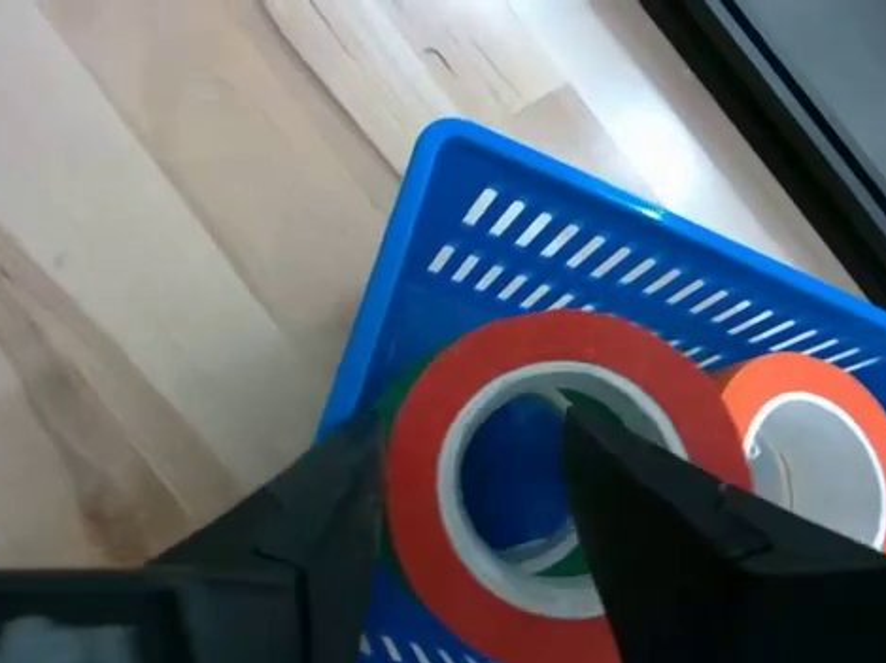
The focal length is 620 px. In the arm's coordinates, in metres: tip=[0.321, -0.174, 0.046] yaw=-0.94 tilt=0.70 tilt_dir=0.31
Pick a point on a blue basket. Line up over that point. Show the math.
Blue basket: at (516, 237)
Going straight down, the gripper lands at: (413, 472)
Error right in the image ≈ 0.017 m
Error up in the image ≈ 0.054 m
Image right, in the arm's axes = (cos(yaw), sin(yaw)) = (cos(-0.94), sin(-0.94)) = (0.590, -0.808)
Image up, in the arm's axes = (-sin(yaw), cos(yaw)) = (0.808, 0.590)
Move = error right * image right + error up * image up = 0.017 * (0.590, -0.808) + 0.054 * (0.808, 0.590) = (0.054, 0.018) m
New position = tip + move = (0.321, -0.174) + (0.054, 0.018) = (0.375, -0.156) m
Length of the move = sqrt(0.054^2 + 0.018^2) = 0.057 m
Lined up already (within 0.02 m)? 0.057 >= 0.02, so no
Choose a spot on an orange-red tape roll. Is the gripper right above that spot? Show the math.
Orange-red tape roll: at (558, 648)
Going straight down, the gripper lands at: (413, 472)
Error right in the image ≈ 0.009 m
Error up in the image ≈ -0.033 m
Image right, in the arm's axes = (cos(yaw), sin(yaw)) = (cos(-0.94), sin(-0.94)) = (0.590, -0.808)
Image up, in the arm's axes = (-sin(yaw), cos(yaw)) = (0.808, 0.590)
Move = error right * image right + error up * image up = 0.009 * (0.590, -0.808) + (-0.033) * (0.808, 0.590) = (-0.021, -0.027) m
New position = tip + move = (0.321, -0.174) + (-0.021, -0.027) = (0.300, -0.201) m
Length of the move = sqrt((-0.021)^2 + (-0.027)^2) = 0.034 m
Lined up (within 0.02 m)? 0.034 >= 0.02, so no
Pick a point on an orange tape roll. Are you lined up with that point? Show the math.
Orange tape roll: at (832, 471)
Going straight down, the gripper lands at: (413, 472)
Error right in the image ≈ 0.095 m
Error up in the image ≈ -0.001 m
Image right, in the arm's axes = (cos(yaw), sin(yaw)) = (cos(-0.94), sin(-0.94)) = (0.590, -0.808)
Image up, in the arm's axes = (-sin(yaw), cos(yaw)) = (0.808, 0.590)
Move = error right * image right + error up * image up = 0.095 * (0.590, -0.808) + (-0.001) * (0.808, 0.590) = (0.055, -0.077) m
New position = tip + move = (0.321, -0.174) + (0.055, -0.077) = (0.376, -0.251) m
Length of the move = sqrt(0.055^2 + (-0.077)^2) = 0.095 m
Lined up (within 0.02 m)? 0.095 >= 0.02, so no
